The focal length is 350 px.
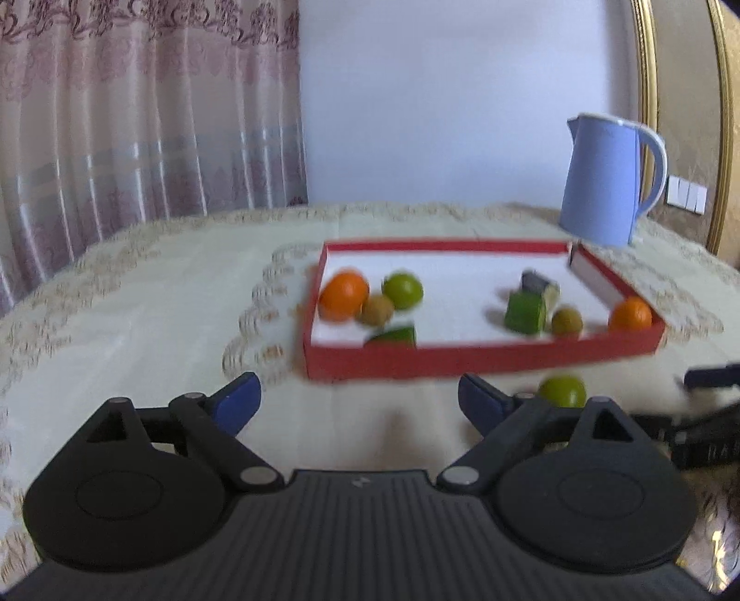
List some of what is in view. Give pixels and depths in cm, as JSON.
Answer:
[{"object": "small orange", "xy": [345, 296], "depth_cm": 27.4}, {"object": "tray", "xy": [463, 358], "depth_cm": 21.9}]

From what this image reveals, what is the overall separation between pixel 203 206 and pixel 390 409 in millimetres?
921

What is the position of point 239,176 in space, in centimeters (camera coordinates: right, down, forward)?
(-42.2, -40.4, 109.3)

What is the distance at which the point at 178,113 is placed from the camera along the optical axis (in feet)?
2.54

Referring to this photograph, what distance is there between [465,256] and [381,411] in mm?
236

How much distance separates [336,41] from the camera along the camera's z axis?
3.409 ft

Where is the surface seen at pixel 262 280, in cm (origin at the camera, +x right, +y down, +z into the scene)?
(-11.1, -1.4, 37.6)

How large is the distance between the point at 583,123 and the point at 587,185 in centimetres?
11.4

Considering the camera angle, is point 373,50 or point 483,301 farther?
point 373,50

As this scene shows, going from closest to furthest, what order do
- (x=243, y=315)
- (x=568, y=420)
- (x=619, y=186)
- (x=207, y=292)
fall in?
(x=568, y=420) < (x=243, y=315) < (x=207, y=292) < (x=619, y=186)

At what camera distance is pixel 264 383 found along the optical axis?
231mm

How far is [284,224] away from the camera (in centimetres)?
56.4

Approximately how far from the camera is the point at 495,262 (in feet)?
1.26

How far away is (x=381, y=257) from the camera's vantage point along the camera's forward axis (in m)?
0.38

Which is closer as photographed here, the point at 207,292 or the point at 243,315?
the point at 243,315

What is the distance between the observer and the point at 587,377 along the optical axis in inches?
8.73

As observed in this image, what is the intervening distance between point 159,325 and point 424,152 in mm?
1090

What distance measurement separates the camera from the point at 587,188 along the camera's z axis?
1.613ft
